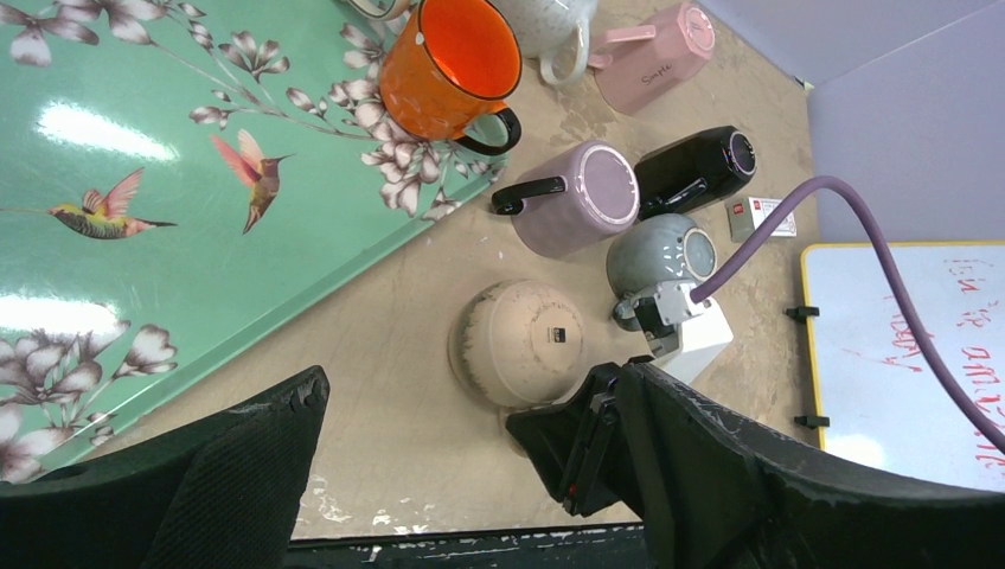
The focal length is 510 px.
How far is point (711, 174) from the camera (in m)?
0.517
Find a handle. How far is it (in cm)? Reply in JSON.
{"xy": [507, 198], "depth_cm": 42.7}
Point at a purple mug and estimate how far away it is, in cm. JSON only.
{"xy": [570, 202], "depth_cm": 41.6}
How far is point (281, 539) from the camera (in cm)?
11.9
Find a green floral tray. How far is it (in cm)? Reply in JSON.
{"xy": [183, 234], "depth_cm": 31.7}
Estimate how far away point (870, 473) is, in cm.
7.3
